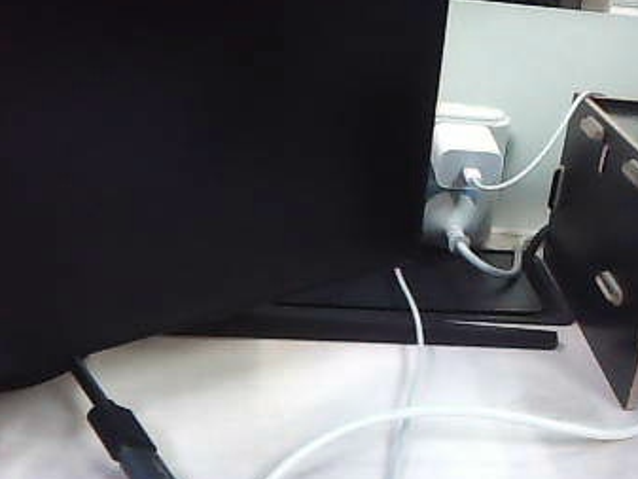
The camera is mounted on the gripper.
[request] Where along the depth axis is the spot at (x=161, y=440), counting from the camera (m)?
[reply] Depth: 0.389 m.
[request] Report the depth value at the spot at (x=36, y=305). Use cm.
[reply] It's about 35.4 cm away.
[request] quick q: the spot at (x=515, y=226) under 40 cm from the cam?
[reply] No
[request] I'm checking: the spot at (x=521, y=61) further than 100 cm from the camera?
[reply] No
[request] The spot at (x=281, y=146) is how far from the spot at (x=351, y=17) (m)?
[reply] Somewhere around 0.062 m.
